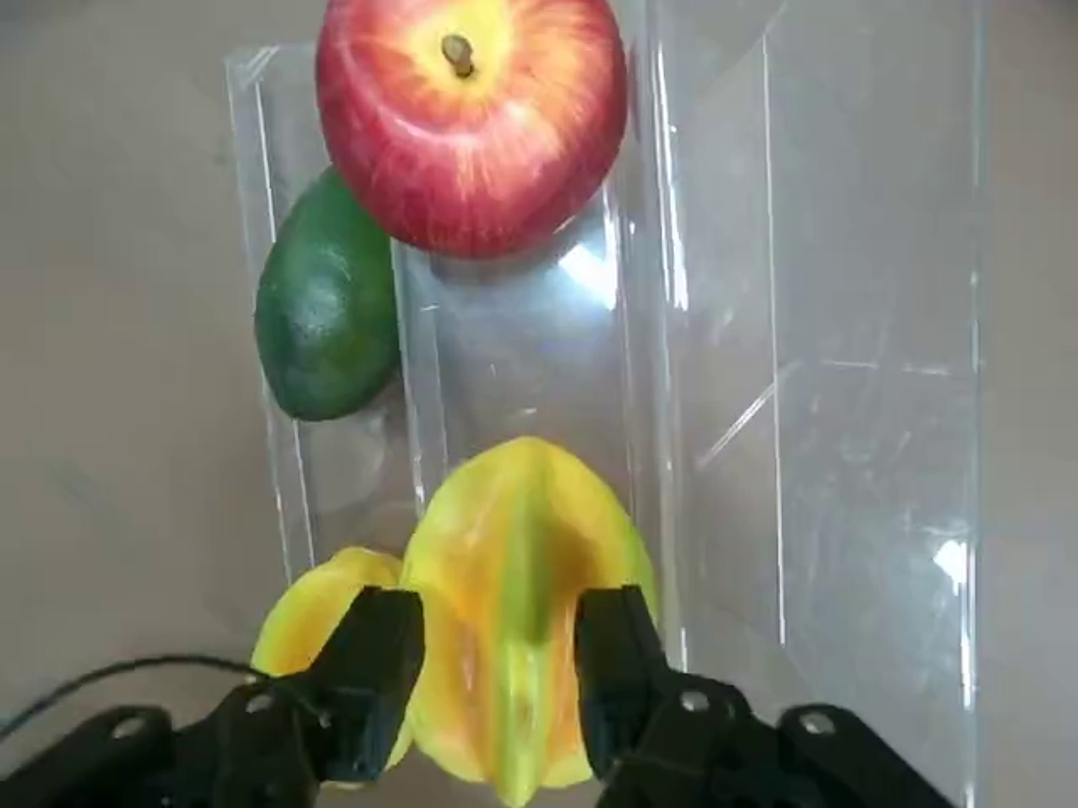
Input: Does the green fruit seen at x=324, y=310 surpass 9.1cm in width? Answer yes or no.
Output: No.
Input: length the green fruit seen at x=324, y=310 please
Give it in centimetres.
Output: 8.8
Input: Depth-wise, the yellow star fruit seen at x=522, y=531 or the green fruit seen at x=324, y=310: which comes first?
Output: yellow star fruit
